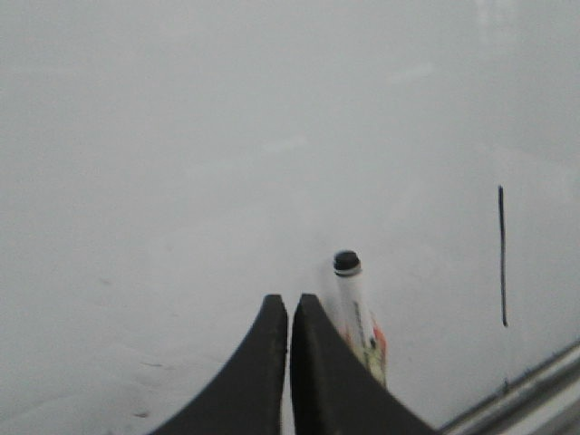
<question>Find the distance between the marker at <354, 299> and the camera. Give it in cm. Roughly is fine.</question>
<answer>25 cm</answer>
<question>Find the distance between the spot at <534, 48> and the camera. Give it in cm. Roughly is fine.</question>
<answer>30 cm</answer>
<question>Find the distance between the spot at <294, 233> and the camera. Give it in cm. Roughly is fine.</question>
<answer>25 cm</answer>
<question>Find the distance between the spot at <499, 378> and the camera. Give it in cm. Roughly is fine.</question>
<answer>35 cm</answer>
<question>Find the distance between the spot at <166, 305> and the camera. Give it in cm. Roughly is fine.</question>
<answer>22 cm</answer>
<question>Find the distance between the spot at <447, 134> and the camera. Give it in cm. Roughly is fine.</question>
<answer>28 cm</answer>
